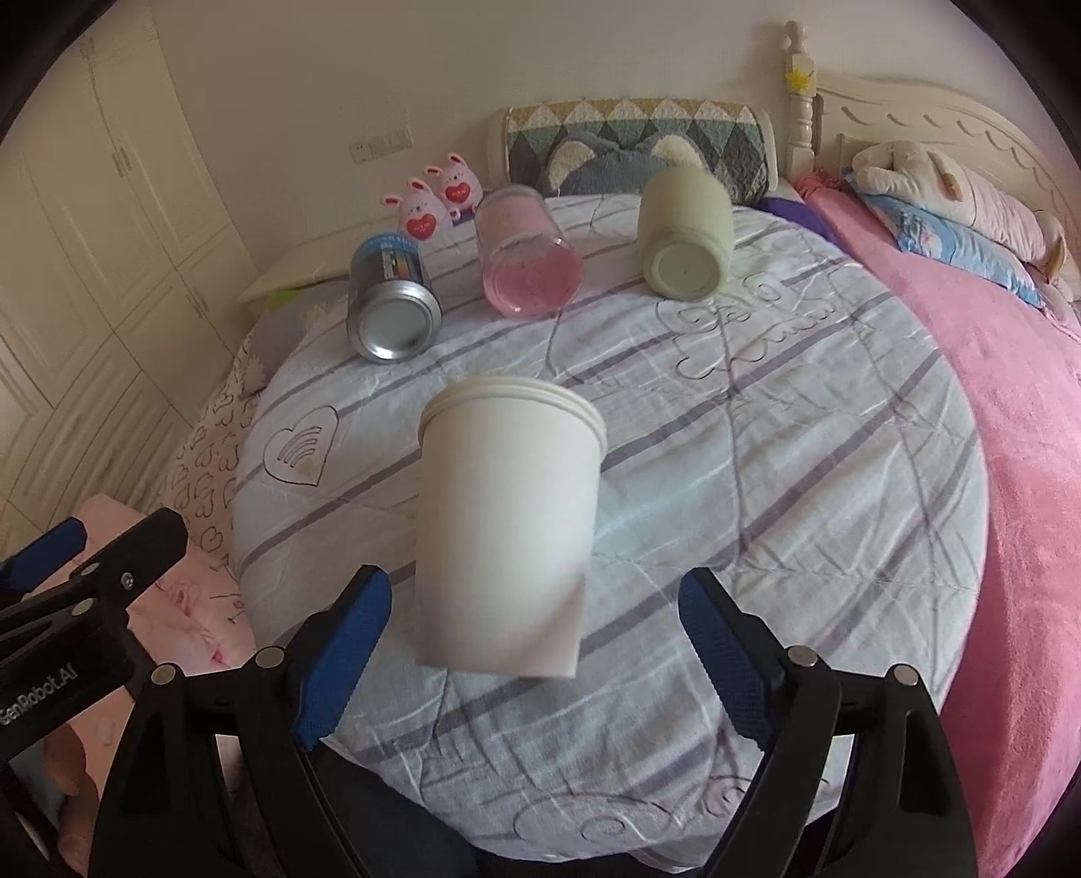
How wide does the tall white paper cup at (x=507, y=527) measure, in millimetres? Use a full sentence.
The width of the tall white paper cup at (x=507, y=527) is 62 millimetres.
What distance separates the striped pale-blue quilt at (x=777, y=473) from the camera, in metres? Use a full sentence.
The striped pale-blue quilt at (x=777, y=473) is at a depth of 0.175 metres.
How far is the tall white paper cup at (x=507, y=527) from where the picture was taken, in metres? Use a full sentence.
The distance from the camera to the tall white paper cup at (x=507, y=527) is 0.129 metres.
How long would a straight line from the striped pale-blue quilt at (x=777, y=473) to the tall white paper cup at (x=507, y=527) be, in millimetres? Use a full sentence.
The distance separating the striped pale-blue quilt at (x=777, y=473) and the tall white paper cup at (x=507, y=527) is roughly 133 millimetres.
